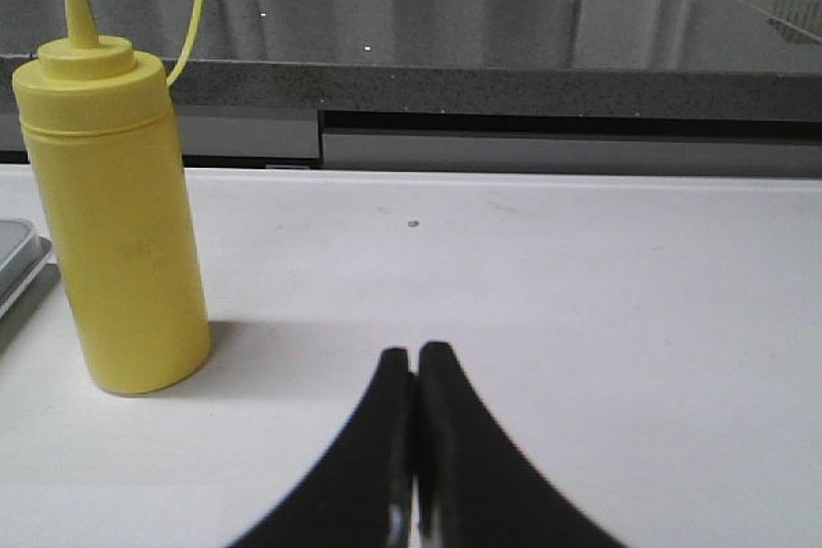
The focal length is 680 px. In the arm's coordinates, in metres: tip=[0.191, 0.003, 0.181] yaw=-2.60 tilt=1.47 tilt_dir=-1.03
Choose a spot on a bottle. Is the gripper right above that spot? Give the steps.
Bottle: at (115, 214)
Where the gripper would land: below the picture
Gap right in the picture ≈ -0.136 m
Gap up in the picture ≈ 0.179 m
Picture right, in the arm's axes = (cos(yaw), sin(yaw)) = (cos(-2.60), sin(-2.60)) = (-0.857, -0.516)
Picture up, in the arm's axes = (-sin(yaw), cos(yaw)) = (0.516, -0.857)
Move = gap right · picture right + gap up · picture up = -0.136 · (-0.857, -0.516) + 0.179 · (0.516, -0.857) = (0.209, -0.083) m
Target = tip + move = (0.191, 0.003) + (0.209, -0.083) = (0.400, -0.080) m
Length of the move = √(0.209² + (-0.083)²) = 0.225 m
Lined up (within 0.02 m)? 0.225 ≥ 0.02, so no
